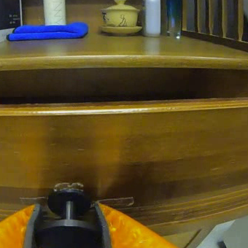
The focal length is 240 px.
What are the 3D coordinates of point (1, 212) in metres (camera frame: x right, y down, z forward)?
(-0.079, 0.072, 0.137)

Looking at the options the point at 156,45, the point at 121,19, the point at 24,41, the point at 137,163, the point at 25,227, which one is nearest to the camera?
the point at 25,227

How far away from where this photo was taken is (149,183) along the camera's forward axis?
0.472ft

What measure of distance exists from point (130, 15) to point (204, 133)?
0.369 metres

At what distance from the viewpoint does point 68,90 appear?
0.387m

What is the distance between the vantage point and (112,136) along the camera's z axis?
12.4 cm

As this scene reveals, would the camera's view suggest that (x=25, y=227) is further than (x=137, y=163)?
No

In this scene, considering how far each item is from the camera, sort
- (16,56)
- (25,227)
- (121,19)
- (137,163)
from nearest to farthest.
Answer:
1. (25,227)
2. (137,163)
3. (16,56)
4. (121,19)

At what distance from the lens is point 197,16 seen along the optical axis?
455 millimetres

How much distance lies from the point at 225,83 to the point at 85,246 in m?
0.326

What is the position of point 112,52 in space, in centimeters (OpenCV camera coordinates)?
(-1.0, -8.6, 24.2)

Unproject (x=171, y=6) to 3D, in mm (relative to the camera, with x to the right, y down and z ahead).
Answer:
(116, -279, 446)

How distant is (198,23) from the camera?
45.7 cm

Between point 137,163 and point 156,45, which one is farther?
point 156,45

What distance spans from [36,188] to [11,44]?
290 mm

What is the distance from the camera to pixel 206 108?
0.418ft

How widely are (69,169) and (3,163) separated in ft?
0.125

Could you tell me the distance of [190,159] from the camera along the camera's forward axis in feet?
0.465

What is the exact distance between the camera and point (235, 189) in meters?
0.165

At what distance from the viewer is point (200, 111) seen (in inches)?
5.00

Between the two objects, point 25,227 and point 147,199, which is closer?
point 25,227

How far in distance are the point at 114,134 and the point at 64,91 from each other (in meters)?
0.287

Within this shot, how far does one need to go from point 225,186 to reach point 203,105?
0.259ft
